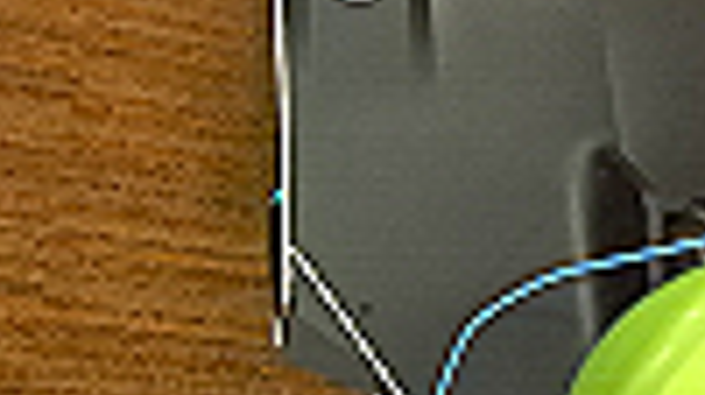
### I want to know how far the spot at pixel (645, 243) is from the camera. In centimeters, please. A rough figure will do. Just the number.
39

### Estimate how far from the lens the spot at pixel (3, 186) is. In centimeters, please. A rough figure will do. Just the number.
71

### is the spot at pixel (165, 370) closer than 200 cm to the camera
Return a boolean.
true

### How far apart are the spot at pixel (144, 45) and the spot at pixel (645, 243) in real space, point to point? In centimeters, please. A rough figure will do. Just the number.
55

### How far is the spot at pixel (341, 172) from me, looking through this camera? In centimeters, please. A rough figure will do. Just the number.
42

